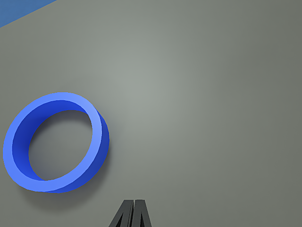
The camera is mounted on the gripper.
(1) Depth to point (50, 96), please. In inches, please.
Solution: roughly 8.4 inches
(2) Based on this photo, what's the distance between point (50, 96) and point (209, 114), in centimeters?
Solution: roughly 15.9 centimeters
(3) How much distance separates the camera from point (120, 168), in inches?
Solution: roughly 8.0 inches
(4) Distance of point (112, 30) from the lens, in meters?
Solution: roughly 0.271 meters
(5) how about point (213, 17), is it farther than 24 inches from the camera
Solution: no
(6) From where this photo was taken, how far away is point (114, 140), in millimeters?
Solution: roughly 214 millimeters
